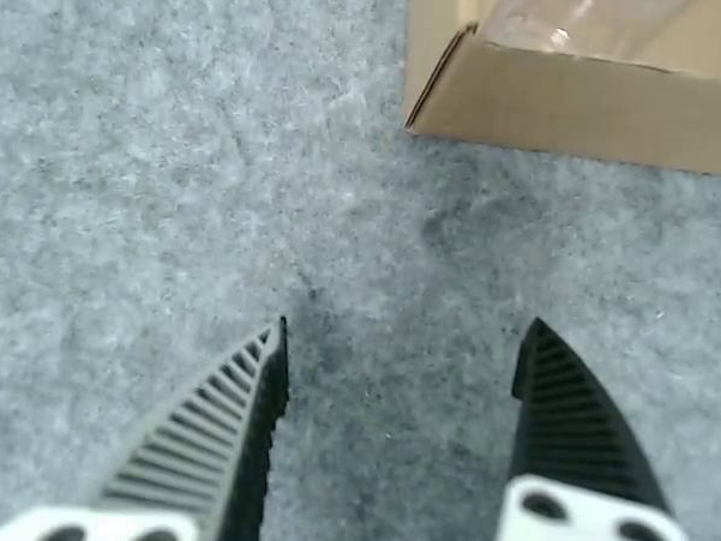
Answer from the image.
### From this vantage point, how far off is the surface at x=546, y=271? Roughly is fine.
The surface at x=546, y=271 sits about 15 cm away.

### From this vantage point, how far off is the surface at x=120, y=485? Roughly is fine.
The surface at x=120, y=485 sits about 8 cm away.

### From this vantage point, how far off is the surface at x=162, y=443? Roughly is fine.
The surface at x=162, y=443 sits about 9 cm away.

